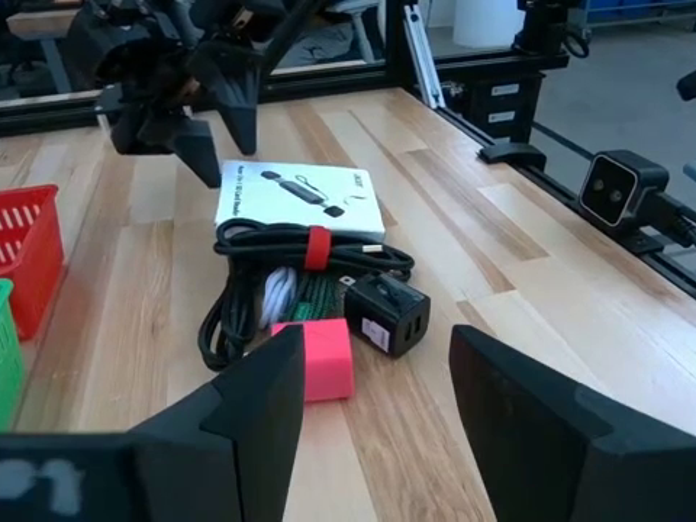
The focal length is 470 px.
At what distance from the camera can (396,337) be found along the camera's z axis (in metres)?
0.249

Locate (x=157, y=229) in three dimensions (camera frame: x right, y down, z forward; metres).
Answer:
(-0.158, -0.026, 0.386)

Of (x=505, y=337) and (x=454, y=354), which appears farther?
(x=505, y=337)

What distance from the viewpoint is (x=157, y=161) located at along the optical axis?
501 mm

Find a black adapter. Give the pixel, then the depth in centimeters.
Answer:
[389,311], 24.9 centimeters

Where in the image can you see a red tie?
(319, 248)

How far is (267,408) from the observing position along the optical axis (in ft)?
0.231

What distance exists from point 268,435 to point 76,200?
1.456ft

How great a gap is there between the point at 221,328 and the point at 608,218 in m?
0.286

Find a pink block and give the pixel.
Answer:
(313, 357)

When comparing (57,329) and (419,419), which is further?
(57,329)

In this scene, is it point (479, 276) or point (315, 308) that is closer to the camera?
point (315, 308)

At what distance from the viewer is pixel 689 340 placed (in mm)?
269

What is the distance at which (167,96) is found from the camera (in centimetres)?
37.5

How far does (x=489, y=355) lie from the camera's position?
87mm

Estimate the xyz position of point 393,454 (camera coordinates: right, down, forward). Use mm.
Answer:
(21, 89, 215)

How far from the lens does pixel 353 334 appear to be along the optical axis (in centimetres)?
27.6

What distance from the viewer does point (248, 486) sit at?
63 mm

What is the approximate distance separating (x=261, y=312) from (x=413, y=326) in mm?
88

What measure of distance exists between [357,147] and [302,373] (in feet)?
1.436
